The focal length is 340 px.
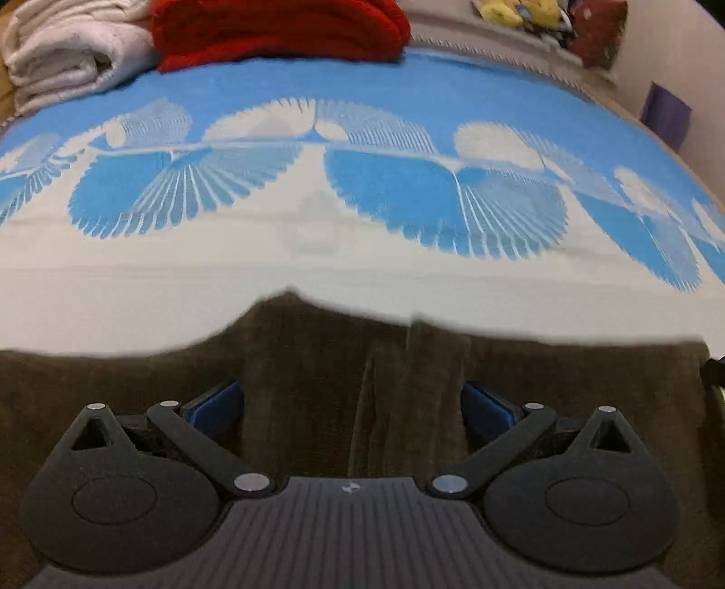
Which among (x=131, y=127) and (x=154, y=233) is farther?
(x=131, y=127)

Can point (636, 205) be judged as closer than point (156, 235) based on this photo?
No

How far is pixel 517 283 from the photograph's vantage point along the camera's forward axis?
0.772ft

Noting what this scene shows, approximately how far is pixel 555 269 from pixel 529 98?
2.055 feet

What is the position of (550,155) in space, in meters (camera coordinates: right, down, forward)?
(0.290, -0.217, 0.404)

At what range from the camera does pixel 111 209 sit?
0.255 m

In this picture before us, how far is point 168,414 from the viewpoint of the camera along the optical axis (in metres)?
0.085

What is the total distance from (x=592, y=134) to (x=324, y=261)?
0.706 m

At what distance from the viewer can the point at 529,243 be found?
0.876ft

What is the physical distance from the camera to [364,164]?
0.317 metres

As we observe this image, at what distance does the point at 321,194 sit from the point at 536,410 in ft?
0.798

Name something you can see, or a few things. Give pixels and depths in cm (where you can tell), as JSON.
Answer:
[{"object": "bed", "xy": [181, 281], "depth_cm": 21.1}, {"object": "brown pants", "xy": [408, 385]}]

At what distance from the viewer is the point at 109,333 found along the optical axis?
7.07 inches

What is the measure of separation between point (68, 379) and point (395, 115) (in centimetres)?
46.1

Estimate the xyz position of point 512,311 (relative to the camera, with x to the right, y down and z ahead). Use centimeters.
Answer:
(11.0, 0.7, 21.7)

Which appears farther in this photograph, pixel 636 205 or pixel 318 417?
pixel 636 205

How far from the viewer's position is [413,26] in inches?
34.82

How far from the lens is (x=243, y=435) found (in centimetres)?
13.3
